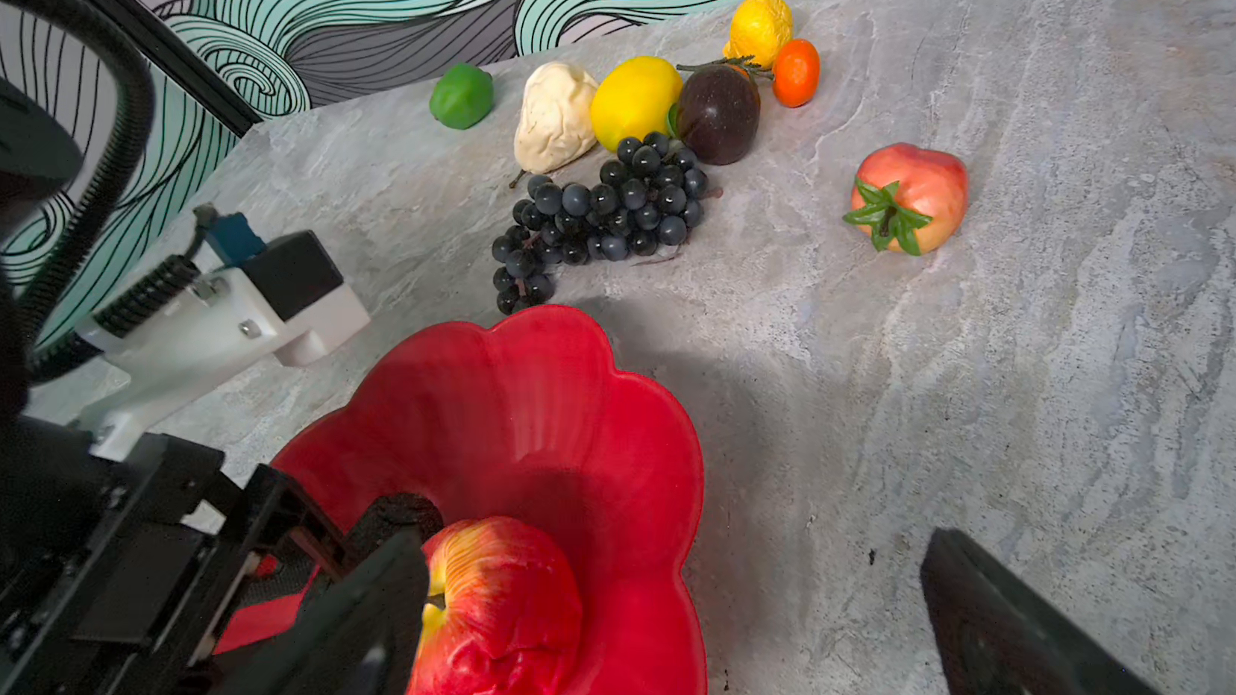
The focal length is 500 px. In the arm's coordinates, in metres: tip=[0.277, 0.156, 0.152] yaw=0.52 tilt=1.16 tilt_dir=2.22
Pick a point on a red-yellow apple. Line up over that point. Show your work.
Red-yellow apple: at (494, 612)
Going straight down, the gripper lands at: (770, 643)
Gap right in the image ≈ -0.090 m
Gap up in the image ≈ 0.004 m
Image right, in the arm's axes = (cos(yaw), sin(yaw)) = (cos(0.52), sin(0.52)) = (0.868, 0.497)
Image up, in the arm's axes = (-sin(yaw), cos(yaw)) = (-0.497, 0.868)
Move = gap right × image right + gap up × image up = -0.090 × (0.868, 0.497) + 0.004 × (-0.497, 0.868) = (-0.080, -0.041) m
New position = tip + move = (0.277, 0.156) + (-0.080, -0.041) = (0.197, 0.115) m
Length of the move = √((-0.080)² + (-0.041)²) = 0.090 m
Already lined up (within 0.02 m)? 0.090 ≥ 0.02, so no
